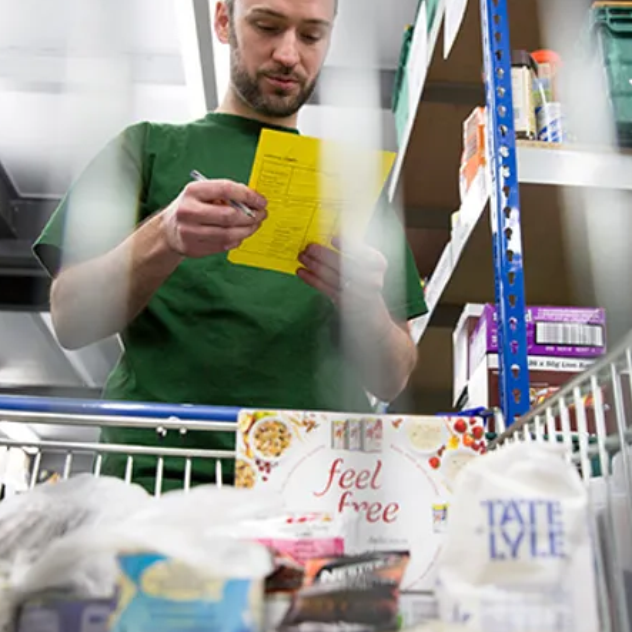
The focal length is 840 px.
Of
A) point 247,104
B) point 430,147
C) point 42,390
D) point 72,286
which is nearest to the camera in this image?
point 72,286

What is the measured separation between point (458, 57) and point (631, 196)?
2.03ft

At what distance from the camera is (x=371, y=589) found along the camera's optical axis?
523 mm

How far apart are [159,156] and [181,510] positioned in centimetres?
94

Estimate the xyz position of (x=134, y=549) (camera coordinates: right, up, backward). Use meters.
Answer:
(-0.11, -0.14, -0.51)

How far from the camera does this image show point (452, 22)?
5.84 ft

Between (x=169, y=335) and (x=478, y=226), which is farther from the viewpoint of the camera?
(x=478, y=226)

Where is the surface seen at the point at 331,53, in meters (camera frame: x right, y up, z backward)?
(0.06, 1.05, -3.38)

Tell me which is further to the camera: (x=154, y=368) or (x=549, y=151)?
(x=549, y=151)

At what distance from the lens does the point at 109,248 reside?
1345 mm

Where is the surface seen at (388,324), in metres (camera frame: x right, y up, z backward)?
(0.10, -0.01, -1.20)

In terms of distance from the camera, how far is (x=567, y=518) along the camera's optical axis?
1.75ft

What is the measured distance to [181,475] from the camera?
1085 mm

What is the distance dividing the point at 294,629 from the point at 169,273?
74cm

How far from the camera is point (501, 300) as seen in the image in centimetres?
135

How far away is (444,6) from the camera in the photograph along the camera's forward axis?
192cm

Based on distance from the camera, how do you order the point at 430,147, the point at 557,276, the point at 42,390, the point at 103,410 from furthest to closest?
the point at 42,390 → the point at 430,147 → the point at 557,276 → the point at 103,410

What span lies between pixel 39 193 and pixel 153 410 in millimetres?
4108

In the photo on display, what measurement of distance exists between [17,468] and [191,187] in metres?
0.53

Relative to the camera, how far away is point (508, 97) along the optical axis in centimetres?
147

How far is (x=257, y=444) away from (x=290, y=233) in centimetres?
28

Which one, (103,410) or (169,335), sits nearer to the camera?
(103,410)

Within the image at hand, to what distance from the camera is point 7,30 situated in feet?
11.5
